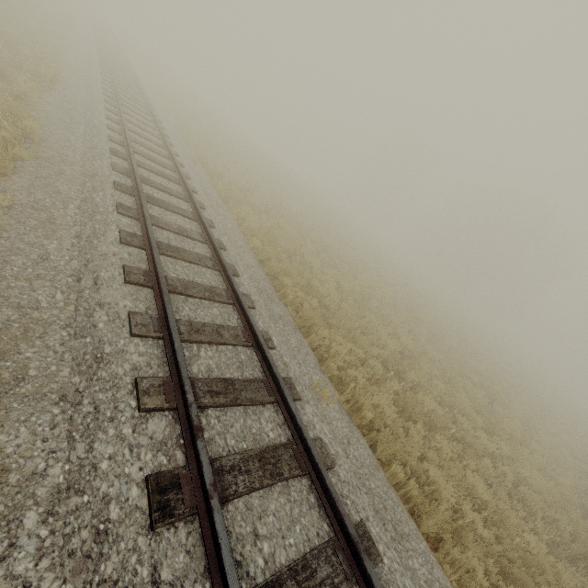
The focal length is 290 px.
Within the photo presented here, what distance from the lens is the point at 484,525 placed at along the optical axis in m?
6.29

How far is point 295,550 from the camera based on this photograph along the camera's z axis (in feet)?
9.87

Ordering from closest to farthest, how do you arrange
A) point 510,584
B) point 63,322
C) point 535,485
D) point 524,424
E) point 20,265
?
point 63,322
point 20,265
point 510,584
point 535,485
point 524,424

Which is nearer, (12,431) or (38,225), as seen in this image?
(12,431)

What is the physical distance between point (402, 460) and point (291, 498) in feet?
10.6

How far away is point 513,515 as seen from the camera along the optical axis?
20.6 ft

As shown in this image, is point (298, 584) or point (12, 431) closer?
point (12, 431)

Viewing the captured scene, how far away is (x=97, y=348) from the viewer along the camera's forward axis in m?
3.44

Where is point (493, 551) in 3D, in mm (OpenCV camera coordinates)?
(3738, 4821, 5500)

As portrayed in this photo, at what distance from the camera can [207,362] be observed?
4.23 m

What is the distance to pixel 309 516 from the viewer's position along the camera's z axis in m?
3.38

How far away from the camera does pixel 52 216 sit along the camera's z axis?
486 cm

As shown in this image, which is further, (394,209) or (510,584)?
(394,209)

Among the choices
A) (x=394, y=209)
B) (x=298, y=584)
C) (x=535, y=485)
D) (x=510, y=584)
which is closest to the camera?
(x=298, y=584)

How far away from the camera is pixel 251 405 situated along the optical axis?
13.4ft

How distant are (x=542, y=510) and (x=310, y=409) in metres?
7.59

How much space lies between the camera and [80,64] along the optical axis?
14.0m
